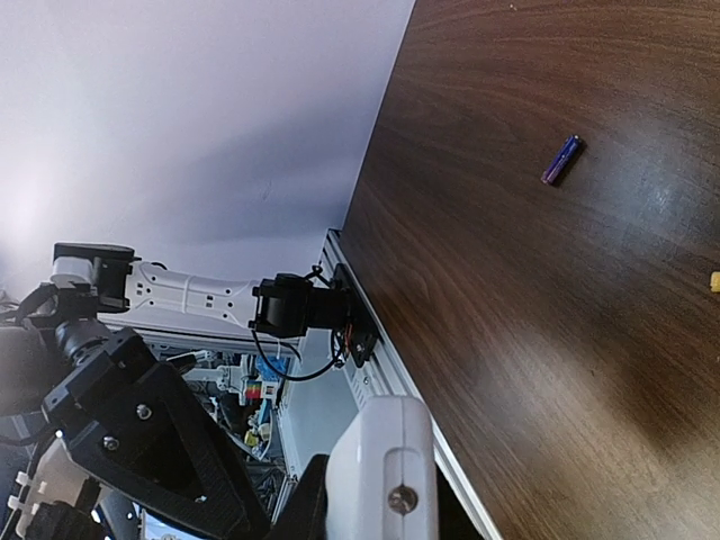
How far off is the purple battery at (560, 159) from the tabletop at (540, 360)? 14.9 centimetres.
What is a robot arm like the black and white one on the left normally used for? It is normally used to grip, move and manipulate objects.
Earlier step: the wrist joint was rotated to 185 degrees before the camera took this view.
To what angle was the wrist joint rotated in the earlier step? 185 degrees.
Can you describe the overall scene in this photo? A dark wood-grain surface fills the right side, with a small blue-purple cylinder lying on it and a bit of something yellow at the right edge. On the left are black and white robot arm parts, a metal frame and a cluttered area with cables. A pale, plain surface fills the upper left.
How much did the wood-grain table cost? Can't tell from the photo.
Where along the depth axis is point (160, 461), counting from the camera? 14.0 centimetres.
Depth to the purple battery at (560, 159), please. 24.7 centimetres.
